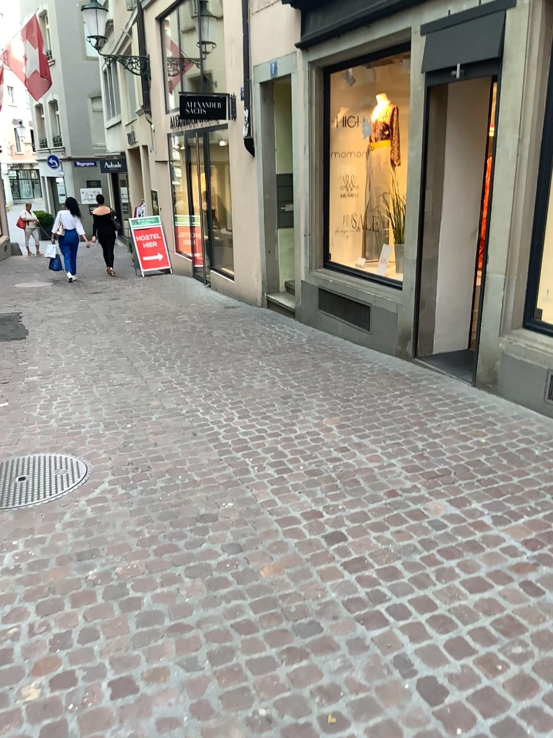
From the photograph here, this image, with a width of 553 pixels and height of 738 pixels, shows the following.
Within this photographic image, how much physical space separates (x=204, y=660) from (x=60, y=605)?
2.11 feet

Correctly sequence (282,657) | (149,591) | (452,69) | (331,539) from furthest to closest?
(452,69)
(331,539)
(149,591)
(282,657)

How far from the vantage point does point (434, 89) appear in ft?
14.9

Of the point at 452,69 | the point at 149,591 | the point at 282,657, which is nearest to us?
the point at 282,657

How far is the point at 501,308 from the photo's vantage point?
421cm

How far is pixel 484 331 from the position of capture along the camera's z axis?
433cm

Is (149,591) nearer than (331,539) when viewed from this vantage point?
Yes

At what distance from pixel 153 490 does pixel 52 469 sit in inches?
27.3

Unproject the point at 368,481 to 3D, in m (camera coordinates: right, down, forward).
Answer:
(0.49, 0.63, 3.19)

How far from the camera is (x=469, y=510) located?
2.83m

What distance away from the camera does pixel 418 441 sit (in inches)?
144

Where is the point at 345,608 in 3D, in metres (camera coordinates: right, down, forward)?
(0.26, 0.90, 2.22)

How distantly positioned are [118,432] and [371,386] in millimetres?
1903

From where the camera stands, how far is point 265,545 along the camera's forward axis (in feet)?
8.71

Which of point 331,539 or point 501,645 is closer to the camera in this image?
point 501,645

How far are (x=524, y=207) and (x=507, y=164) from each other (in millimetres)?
296

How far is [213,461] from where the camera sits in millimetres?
3559

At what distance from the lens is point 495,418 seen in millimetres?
3938

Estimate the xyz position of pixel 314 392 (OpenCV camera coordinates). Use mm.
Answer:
(292, 236, 4641)

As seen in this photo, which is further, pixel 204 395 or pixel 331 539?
pixel 204 395

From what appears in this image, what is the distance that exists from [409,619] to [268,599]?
0.52 meters

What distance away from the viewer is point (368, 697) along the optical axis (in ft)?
5.97

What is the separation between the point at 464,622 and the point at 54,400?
3490 millimetres
